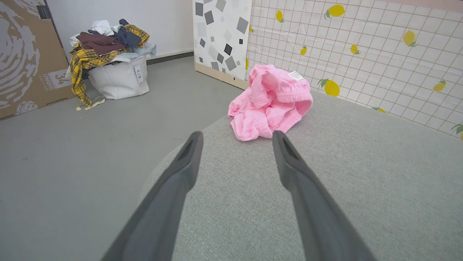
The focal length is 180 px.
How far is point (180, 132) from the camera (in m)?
0.91
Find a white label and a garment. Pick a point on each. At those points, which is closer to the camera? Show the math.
White label: pixel (137, 67), depth ≈ 109.7 cm
Garment: pixel (270, 106), depth ≈ 33.7 cm
Depths: 33.7 < 109.7
Answer: garment
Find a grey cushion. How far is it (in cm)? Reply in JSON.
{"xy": [385, 162], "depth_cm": 27.5}
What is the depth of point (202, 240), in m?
0.19
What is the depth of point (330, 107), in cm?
42.8
